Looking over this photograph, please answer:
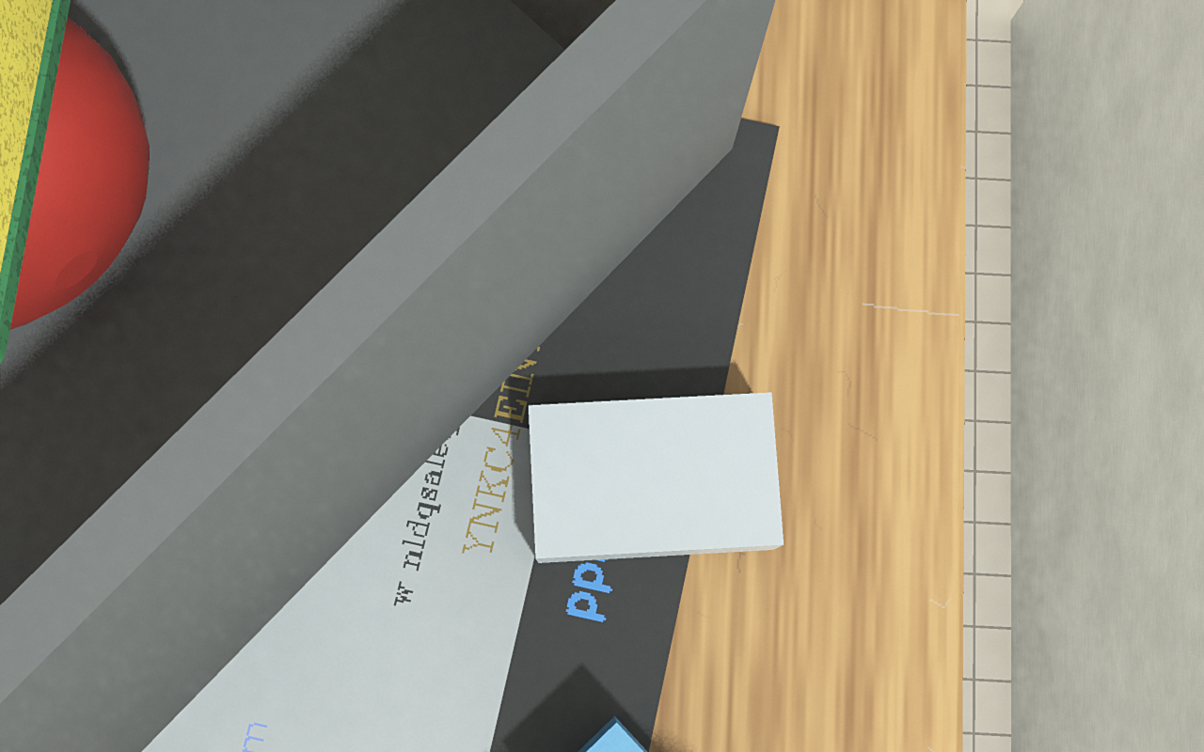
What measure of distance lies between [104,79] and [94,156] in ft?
0.061

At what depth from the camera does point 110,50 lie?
1.156 feet

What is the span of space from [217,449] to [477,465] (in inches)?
4.89

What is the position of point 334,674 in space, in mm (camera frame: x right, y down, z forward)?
(-62, 69, 328)

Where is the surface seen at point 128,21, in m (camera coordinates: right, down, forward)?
(-0.118, -0.089, 0.354)

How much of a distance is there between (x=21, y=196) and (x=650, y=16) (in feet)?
0.377

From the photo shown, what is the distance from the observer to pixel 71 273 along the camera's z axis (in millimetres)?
302

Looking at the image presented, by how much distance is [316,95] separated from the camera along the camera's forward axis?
13.81 inches

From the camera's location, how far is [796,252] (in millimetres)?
350

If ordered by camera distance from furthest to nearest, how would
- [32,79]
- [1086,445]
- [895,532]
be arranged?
1. [1086,445]
2. [895,532]
3. [32,79]

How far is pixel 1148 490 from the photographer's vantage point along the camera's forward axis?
0.843 metres

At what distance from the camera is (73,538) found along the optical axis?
0.214m

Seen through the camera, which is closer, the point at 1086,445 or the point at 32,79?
the point at 32,79

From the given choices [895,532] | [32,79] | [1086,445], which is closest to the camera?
[32,79]

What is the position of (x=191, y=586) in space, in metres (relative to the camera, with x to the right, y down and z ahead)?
(-0.072, 0.037, 0.248)

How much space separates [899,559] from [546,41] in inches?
6.06

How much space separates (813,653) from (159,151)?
20.0cm

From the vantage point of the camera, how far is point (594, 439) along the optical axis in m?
0.320

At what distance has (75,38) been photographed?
11.68 inches

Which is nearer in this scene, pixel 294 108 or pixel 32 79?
pixel 32 79

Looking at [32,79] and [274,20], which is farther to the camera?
[274,20]

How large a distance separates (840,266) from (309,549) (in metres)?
0.145

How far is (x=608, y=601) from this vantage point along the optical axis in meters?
0.332
